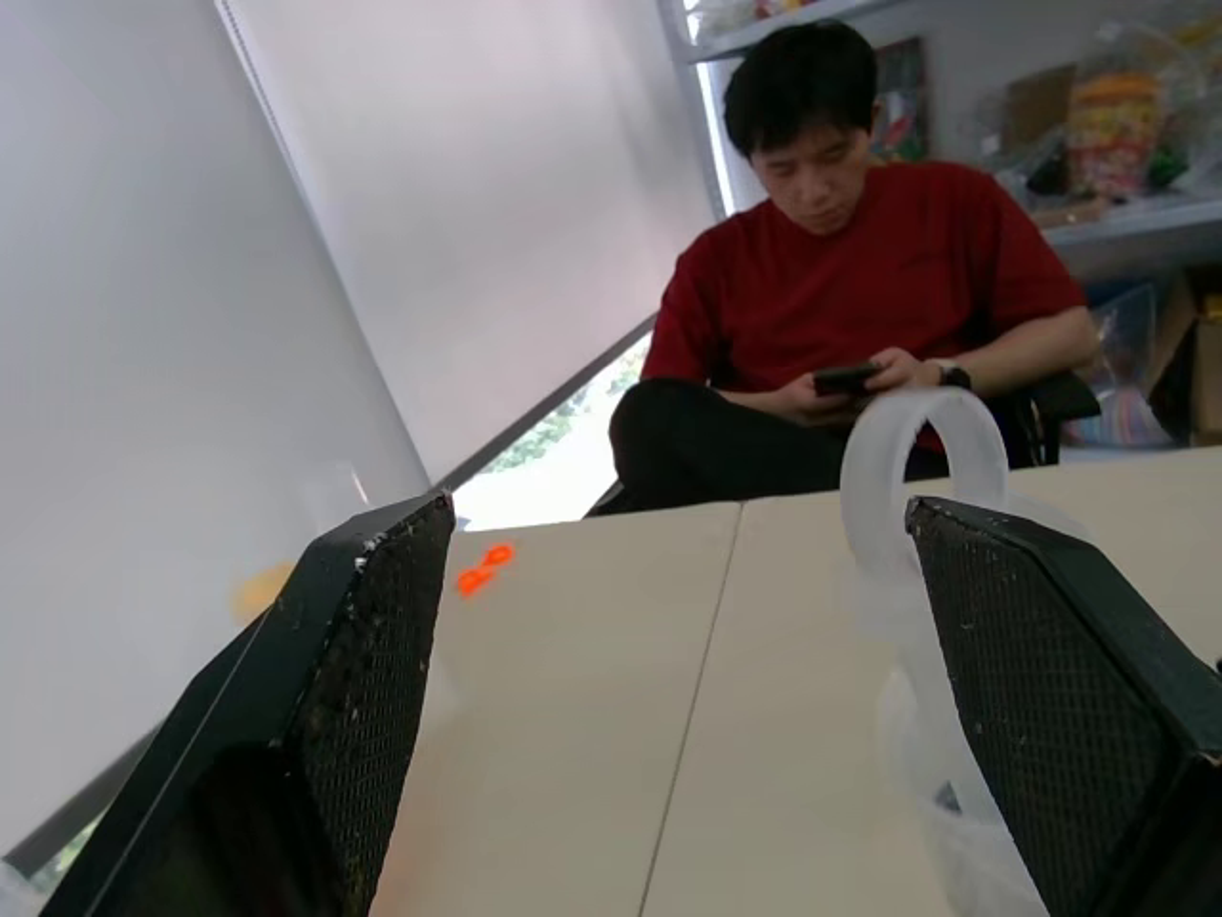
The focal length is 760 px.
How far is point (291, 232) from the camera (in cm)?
86.9
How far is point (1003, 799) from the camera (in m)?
0.080
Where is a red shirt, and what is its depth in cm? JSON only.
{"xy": [940, 266], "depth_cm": 101.8}
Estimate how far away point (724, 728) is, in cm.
41.6
